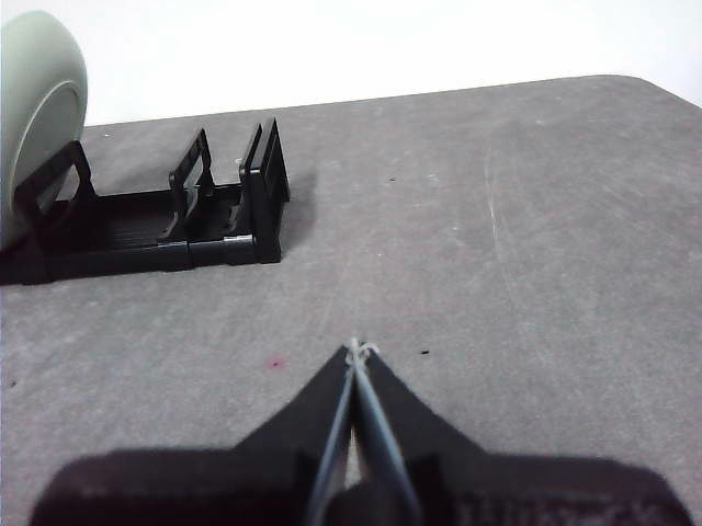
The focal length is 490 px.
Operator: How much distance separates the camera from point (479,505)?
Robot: It's 5.3 cm away.
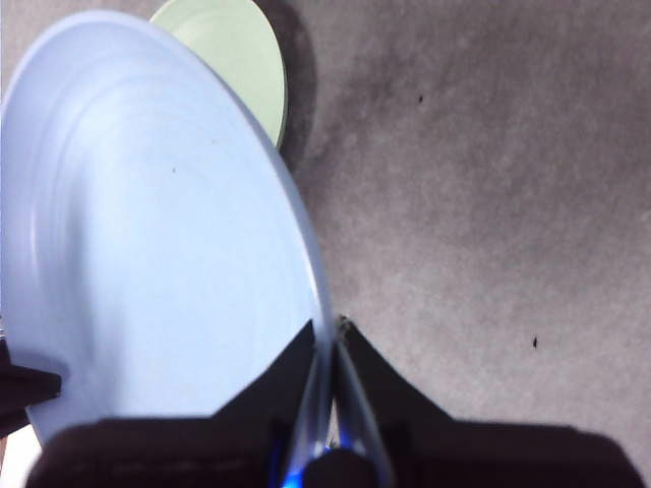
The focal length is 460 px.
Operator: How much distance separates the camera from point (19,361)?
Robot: It's 22.0 cm away.
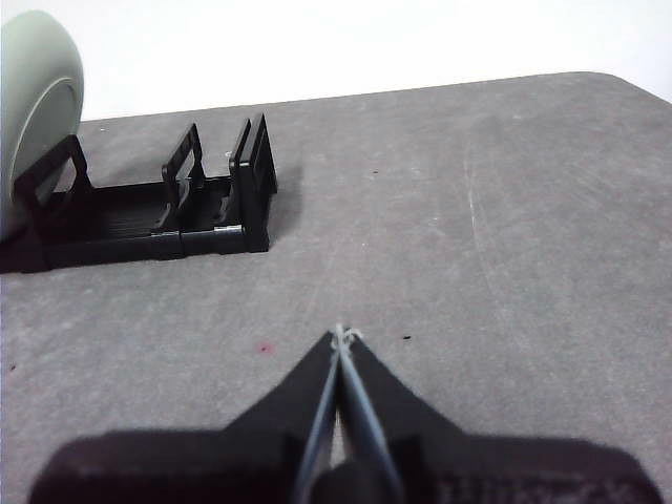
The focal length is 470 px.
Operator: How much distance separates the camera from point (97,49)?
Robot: It's 68.6 cm away.
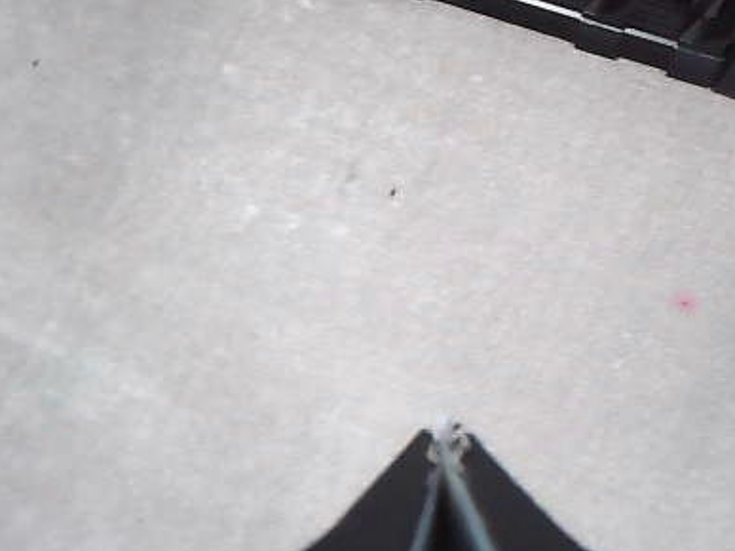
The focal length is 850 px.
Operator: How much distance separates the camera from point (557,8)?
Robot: It's 43.5 cm away.
